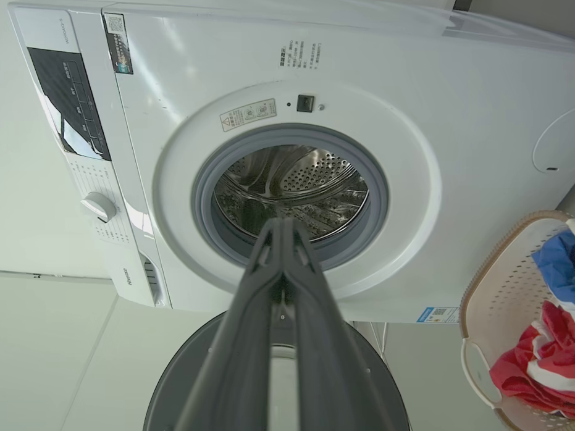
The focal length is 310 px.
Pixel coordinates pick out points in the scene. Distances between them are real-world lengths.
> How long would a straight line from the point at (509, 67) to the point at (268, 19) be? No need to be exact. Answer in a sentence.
The real-world distance between the point at (509, 67) and the point at (268, 19) is approximately 30 centimeters.
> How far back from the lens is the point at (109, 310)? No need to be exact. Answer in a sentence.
The point at (109, 310) lies at roughly 142 centimeters from the camera.
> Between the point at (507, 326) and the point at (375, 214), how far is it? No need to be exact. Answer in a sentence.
The point at (375, 214) and the point at (507, 326) are 32 centimeters apart.
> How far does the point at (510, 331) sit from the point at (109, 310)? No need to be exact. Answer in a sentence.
The distance separating the point at (109, 310) and the point at (510, 331) is roughly 154 centimeters.
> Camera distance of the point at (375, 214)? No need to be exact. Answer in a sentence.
The picture puts the point at (375, 214) at a depth of 54 centimeters.
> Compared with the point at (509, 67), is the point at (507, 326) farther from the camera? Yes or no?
yes
